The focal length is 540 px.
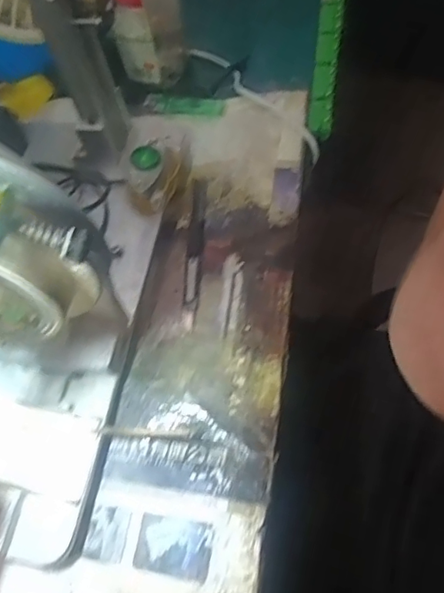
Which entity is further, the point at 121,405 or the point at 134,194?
the point at 134,194

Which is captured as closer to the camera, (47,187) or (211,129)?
(47,187)

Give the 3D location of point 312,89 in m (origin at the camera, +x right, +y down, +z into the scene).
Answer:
(0.082, -0.188, 0.481)

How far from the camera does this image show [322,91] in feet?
1.572

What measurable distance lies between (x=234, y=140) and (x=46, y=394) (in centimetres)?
26.3

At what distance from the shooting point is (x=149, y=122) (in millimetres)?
482

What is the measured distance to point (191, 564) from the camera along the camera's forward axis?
1.044ft

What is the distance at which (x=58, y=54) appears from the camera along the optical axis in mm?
372

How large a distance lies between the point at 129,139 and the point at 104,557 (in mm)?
326

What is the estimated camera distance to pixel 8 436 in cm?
34.0

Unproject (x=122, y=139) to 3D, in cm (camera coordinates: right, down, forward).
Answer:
(-8.7, -13.8, 46.1)

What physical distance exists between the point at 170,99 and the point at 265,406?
303 mm

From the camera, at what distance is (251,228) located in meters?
0.423

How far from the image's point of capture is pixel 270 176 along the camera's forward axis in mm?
445

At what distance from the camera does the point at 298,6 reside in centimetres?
62.4

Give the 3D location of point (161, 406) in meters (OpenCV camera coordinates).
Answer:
(-0.041, 0.073, 0.363)

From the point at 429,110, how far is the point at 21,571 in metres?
1.114

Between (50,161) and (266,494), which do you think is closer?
(266,494)

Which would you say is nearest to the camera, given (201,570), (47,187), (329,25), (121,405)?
(47,187)

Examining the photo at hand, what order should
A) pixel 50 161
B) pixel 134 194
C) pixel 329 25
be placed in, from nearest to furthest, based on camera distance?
1. pixel 134 194
2. pixel 50 161
3. pixel 329 25

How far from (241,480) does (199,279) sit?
0.151 meters

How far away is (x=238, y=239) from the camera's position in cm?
42.3

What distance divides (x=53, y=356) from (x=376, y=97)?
980 mm
